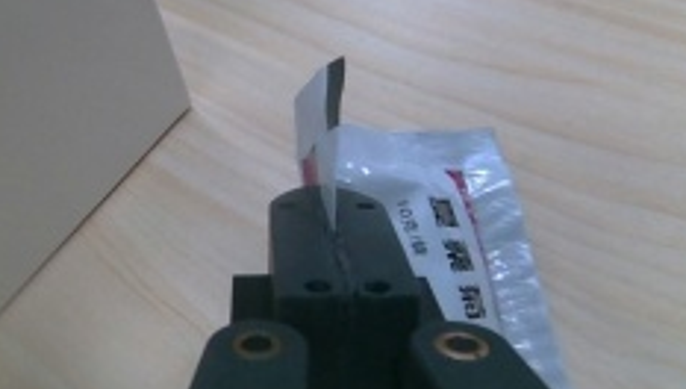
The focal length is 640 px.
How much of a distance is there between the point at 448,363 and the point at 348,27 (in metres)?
0.155

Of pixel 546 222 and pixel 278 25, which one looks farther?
pixel 278 25

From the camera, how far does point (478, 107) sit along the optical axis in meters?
0.184

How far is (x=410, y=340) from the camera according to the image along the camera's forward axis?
0.075 meters

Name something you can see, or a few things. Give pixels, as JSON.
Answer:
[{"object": "sachet", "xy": [446, 243]}]

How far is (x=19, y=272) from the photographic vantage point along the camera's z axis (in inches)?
6.10

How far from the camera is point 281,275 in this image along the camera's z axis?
8.5 cm

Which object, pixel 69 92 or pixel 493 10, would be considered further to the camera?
pixel 493 10

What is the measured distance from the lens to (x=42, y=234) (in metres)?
0.157

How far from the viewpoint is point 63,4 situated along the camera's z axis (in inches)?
5.34

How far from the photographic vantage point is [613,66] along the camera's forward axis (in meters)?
0.189

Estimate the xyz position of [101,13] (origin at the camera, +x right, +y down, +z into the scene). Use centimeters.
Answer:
(-5.7, -4.3, 14.7)

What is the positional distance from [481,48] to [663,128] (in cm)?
5.4

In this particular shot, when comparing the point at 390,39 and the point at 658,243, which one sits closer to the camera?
the point at 658,243

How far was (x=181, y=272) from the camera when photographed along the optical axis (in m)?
0.159

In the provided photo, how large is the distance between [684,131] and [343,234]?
0.388 ft

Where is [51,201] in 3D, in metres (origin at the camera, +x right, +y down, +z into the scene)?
(-0.074, 0.002, 0.155)

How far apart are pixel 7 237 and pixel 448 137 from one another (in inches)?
4.53
